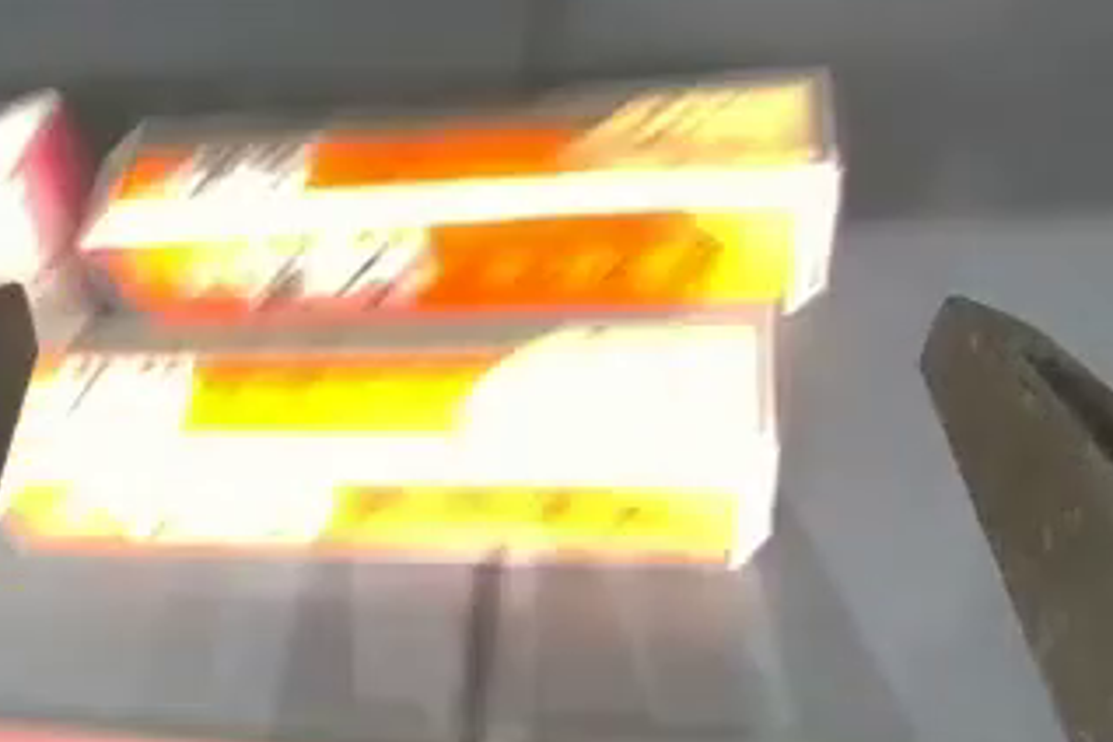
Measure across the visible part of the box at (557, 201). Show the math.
Actual size ≈ 19.4 cm
Opposite edges: (88, 225), (839, 188)
Apparent size = √((839 − 88)² + (225 − 188)²) = 752 px
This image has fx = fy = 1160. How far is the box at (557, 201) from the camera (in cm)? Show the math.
Distance from the camera = focal length × actual size ÷ apparent size = 1160 × 19.4 ÷ 752 = 29.9 cm
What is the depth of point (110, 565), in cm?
30.7
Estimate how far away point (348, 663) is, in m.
0.28
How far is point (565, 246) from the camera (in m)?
0.30
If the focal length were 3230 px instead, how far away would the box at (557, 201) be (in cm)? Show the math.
Distance from the camera = focal length × actual size ÷ apparent size = 3230 × 19.4 ÷ 752 = 83.3 cm
